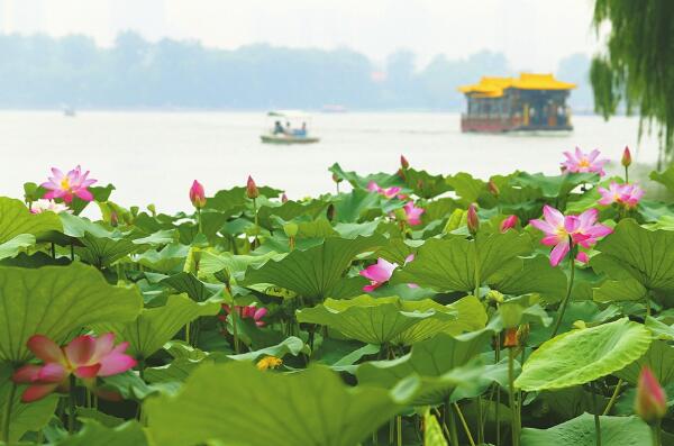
Query: Looking at this picture, how long is the pink lotus flower near (x=71, y=363)?
Result: It's 0.22 m long.
Query: How far is the green lotus leaf near (x=380, y=318) from the pink lotus flower near (x=71, y=363)?
Result: That's roughly 0.72 m.
Query: camera to the green lotus leaf near (x=380, y=318) distance pls
Result: It's 3.04 m away.
Query: What's the range from the camera to the pink lotus flower near (x=71, y=363)?
Result: About 2.64 m from the camera.
